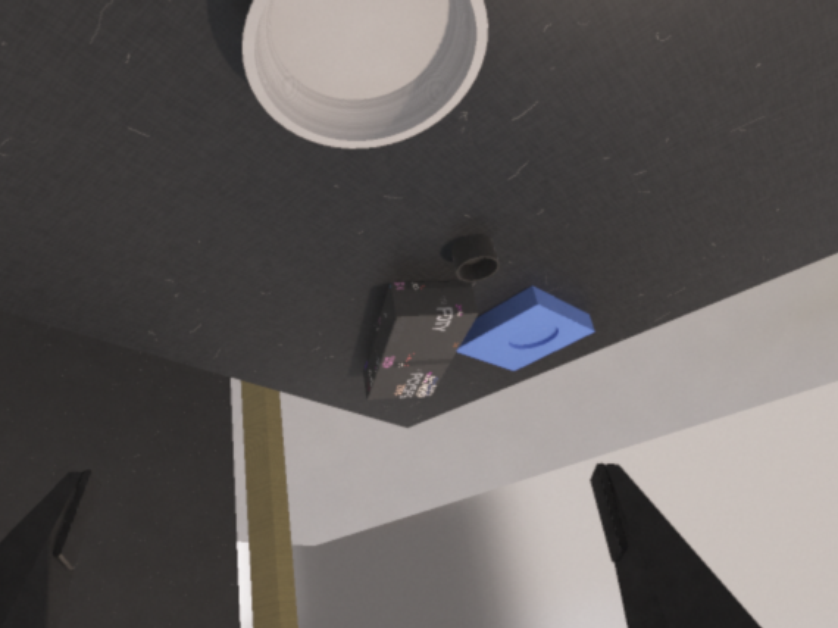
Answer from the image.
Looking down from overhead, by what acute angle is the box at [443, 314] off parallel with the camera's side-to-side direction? 77°
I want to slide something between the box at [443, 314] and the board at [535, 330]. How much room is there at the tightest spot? 0.7 centimeters
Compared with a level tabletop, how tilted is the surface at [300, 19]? 0°
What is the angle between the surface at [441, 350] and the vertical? 90°
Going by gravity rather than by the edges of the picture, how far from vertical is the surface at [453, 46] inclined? 27°
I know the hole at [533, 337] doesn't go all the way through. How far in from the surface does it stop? 0.5 centimeters
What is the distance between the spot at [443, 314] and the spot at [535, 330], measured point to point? 12.5 centimeters
